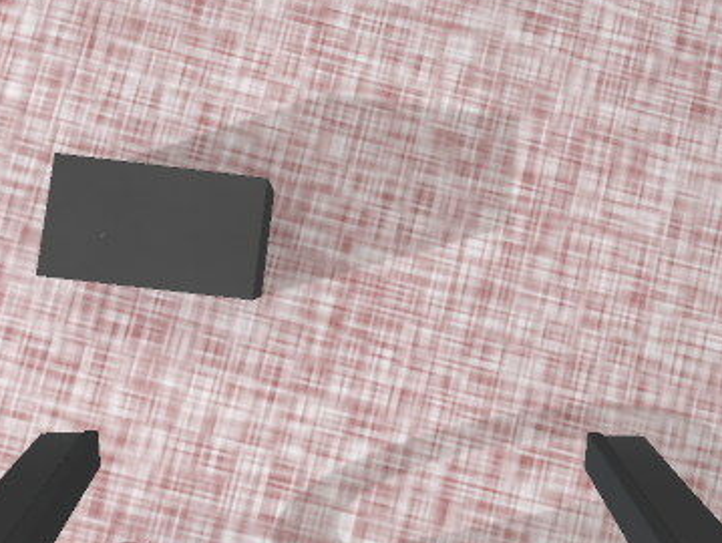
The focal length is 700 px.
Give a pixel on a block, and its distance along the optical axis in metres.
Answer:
(155, 228), 0.232 metres

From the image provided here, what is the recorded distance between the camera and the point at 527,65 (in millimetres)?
282

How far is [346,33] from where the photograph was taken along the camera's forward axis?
10.91 inches

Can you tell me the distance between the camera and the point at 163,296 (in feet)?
0.894

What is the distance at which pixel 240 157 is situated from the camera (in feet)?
0.900

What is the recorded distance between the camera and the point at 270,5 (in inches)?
10.83

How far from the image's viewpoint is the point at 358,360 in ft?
0.911

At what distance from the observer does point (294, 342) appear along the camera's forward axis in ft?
0.905

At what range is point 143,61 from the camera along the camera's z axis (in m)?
0.272
